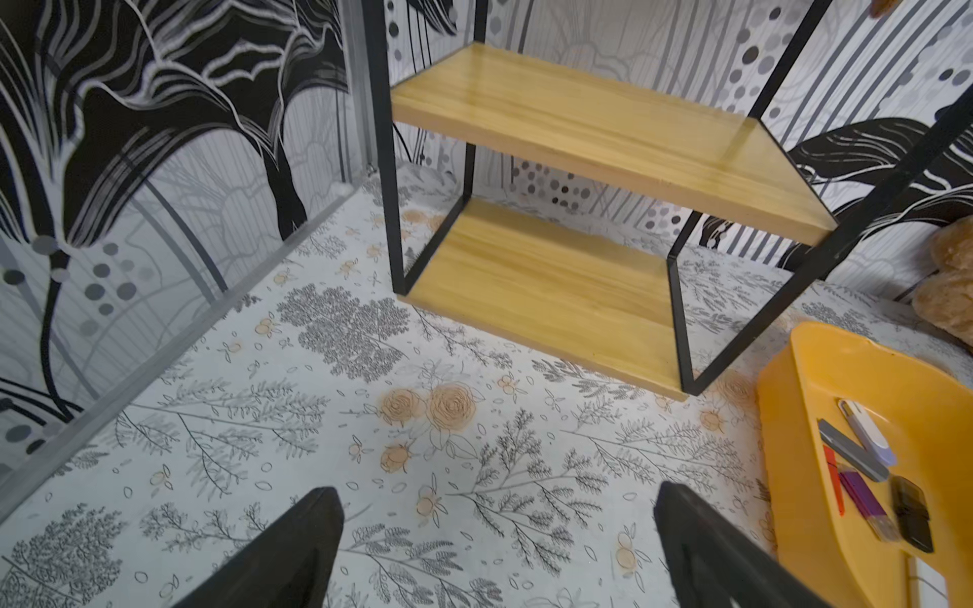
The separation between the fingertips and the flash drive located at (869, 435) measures 40.4 centimeters.
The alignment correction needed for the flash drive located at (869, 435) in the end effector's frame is 33.9 centimeters to the right and 14.8 centimeters down.
